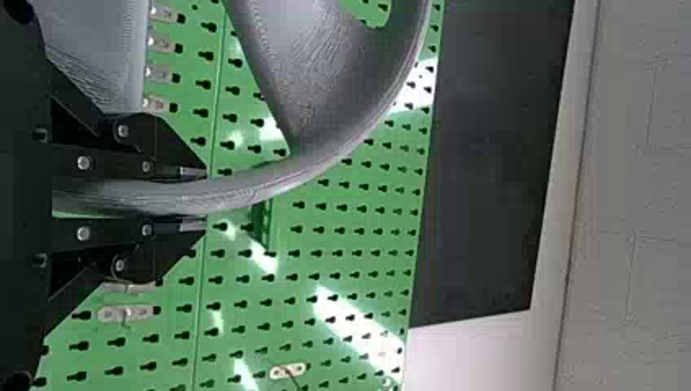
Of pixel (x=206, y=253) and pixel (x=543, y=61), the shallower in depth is pixel (x=206, y=253).
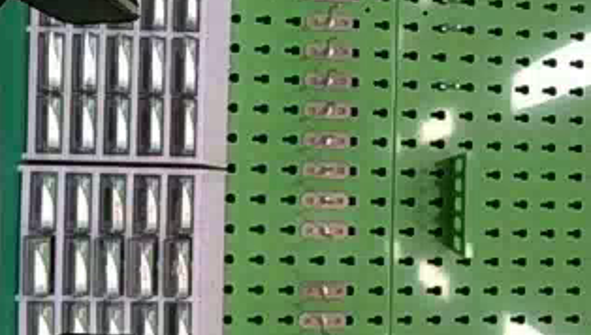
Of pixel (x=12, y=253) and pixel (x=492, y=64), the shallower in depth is pixel (x=12, y=253).
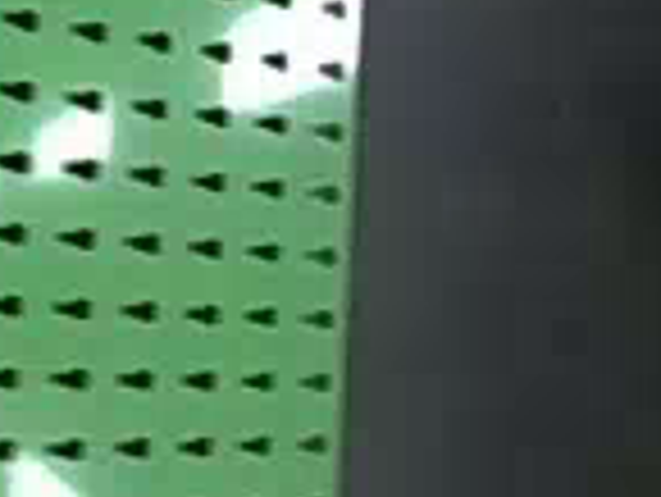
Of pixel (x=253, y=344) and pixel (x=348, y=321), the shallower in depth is pixel (x=253, y=344).
